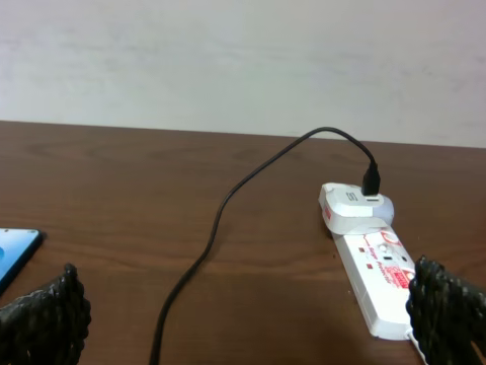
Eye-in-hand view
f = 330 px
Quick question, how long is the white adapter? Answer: About 15.5 cm.
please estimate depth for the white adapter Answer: About 33.1 cm.
